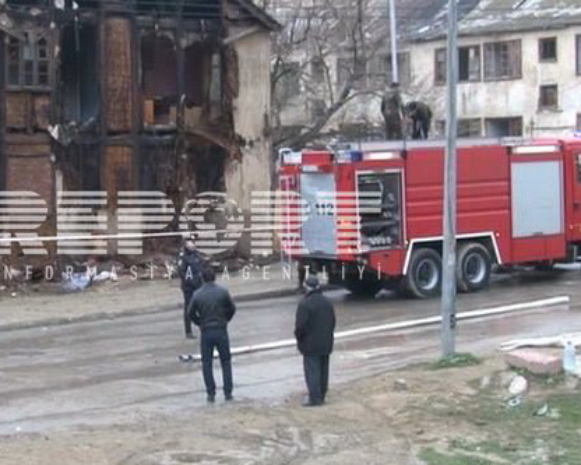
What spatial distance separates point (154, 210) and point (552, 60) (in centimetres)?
2194

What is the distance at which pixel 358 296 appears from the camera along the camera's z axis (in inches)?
1013

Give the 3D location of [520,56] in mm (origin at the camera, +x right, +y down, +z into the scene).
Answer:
(8753, -6714, 48591)

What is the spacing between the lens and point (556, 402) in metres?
13.5

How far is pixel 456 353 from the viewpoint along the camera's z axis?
1701 cm

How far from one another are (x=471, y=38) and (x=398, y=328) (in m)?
31.1

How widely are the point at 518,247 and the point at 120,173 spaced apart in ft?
32.4

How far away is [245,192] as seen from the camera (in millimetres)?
32809

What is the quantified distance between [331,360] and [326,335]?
11.2 ft

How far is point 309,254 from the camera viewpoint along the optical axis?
24970 mm

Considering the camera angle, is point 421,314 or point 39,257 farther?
point 39,257

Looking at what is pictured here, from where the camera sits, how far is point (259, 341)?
2020cm

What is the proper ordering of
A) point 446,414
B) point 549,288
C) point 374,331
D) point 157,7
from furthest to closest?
point 157,7 → point 549,288 → point 374,331 → point 446,414

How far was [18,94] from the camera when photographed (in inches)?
1135

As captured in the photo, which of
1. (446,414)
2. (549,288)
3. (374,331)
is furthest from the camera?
(549,288)

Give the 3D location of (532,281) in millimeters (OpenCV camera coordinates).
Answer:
(5179, 1040, 27467)

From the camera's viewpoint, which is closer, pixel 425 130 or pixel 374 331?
pixel 374 331

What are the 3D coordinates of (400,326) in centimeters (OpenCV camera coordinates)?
(182, 155, 2121)

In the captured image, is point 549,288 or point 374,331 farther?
point 549,288

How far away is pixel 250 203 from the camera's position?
3317 cm

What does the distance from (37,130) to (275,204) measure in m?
6.29

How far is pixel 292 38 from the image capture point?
133 ft

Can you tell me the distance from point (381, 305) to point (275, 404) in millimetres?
9689
